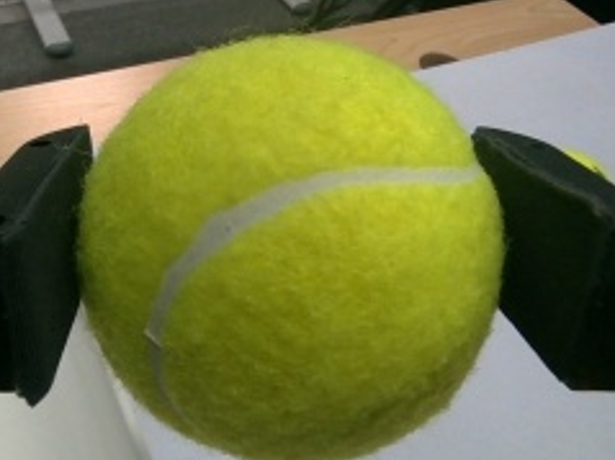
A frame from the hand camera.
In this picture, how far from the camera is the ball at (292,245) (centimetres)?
7.3 centimetres
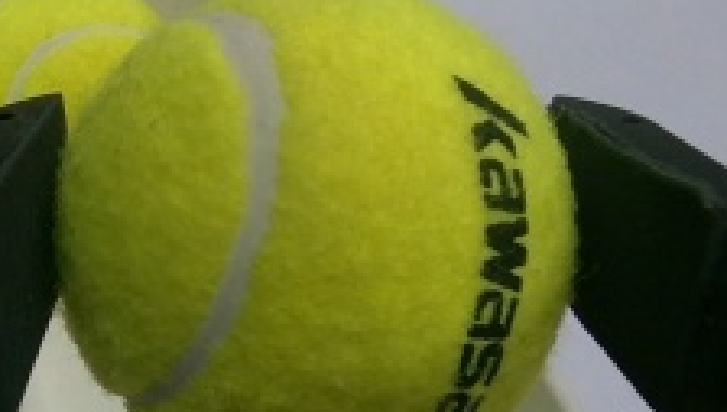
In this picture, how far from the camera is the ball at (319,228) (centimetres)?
7.7 centimetres
